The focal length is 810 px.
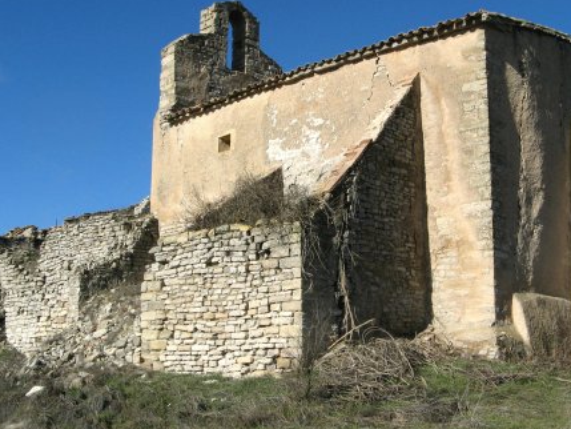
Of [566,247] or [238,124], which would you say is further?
[238,124]

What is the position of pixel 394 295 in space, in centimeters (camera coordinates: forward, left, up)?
(1398, -188, -138)

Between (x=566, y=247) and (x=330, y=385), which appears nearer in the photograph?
(x=330, y=385)

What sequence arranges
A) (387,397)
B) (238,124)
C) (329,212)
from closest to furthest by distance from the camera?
(387,397)
(329,212)
(238,124)

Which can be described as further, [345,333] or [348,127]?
[348,127]

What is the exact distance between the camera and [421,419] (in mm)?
10320

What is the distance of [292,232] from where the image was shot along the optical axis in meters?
13.0

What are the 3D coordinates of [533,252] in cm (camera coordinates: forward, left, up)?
(1399, -427, -65)

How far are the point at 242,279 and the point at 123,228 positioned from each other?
259 inches

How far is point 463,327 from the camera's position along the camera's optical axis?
1355 cm

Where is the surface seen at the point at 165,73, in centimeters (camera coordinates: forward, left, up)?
(2024, 298, 349)

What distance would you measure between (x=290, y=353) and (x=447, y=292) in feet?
10.2

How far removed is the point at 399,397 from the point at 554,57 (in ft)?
24.8

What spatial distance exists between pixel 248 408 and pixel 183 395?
1.64 metres

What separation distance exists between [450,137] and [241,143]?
4910mm

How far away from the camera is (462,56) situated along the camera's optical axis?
14137 mm

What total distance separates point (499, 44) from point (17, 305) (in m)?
12.9

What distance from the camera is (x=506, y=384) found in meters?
11.7

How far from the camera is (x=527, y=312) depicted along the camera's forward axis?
13.3m

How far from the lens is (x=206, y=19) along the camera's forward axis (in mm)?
21119

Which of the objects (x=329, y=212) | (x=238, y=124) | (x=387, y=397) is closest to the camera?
(x=387, y=397)

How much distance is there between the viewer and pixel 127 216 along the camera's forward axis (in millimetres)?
19584

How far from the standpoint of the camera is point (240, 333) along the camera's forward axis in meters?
13.3
